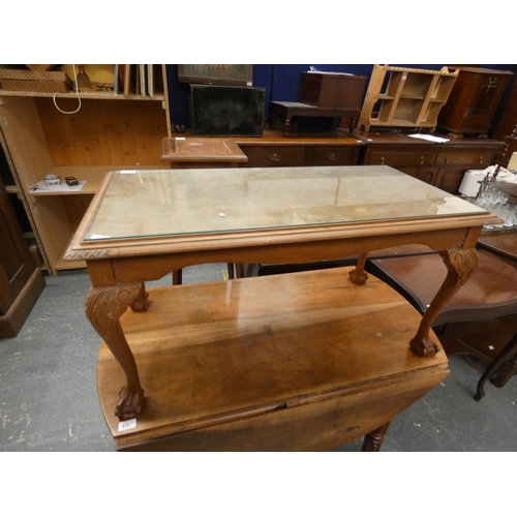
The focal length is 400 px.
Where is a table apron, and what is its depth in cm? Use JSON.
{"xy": [267, 255], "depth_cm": 77.5}
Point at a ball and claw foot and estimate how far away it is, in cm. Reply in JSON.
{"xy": [129, 404], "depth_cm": 87.8}
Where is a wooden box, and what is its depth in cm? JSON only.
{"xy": [332, 90], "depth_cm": 220.6}
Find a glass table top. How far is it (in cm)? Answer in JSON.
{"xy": [262, 200], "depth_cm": 87.0}
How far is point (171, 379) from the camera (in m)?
0.981
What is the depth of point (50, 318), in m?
1.843
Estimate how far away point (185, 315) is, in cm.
116.9
